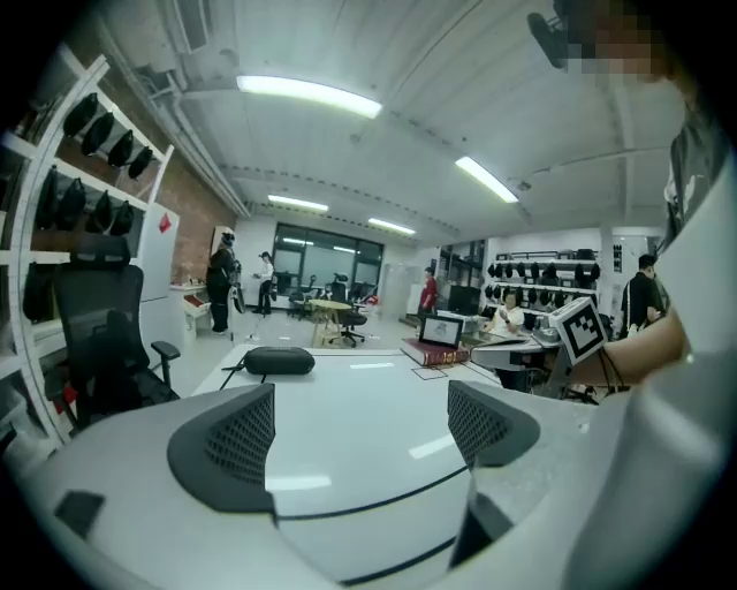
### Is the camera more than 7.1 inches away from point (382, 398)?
yes

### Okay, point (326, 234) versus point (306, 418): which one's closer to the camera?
It looks like point (306, 418) is nearer.

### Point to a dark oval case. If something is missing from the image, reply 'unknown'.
(279, 360)

